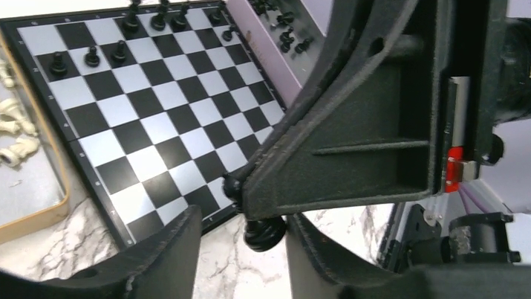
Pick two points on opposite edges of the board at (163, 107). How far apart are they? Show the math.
Real size ≈ 28.0 cm
Edges: (109, 9), (226, 220)
Apparent size = √((226 − 109)² + (220 − 9)²) = 241 px
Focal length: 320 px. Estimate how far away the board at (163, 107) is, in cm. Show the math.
Depth = focal length × real size / apparent size = 320 × 28.0 / 241 = 37.2 cm
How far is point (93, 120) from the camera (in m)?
0.322
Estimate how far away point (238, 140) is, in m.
0.399
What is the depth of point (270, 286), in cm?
37.3
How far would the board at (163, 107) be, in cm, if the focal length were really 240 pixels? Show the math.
Depth = focal length × real size / apparent size = 240 × 28.0 / 241 = 27.9 cm
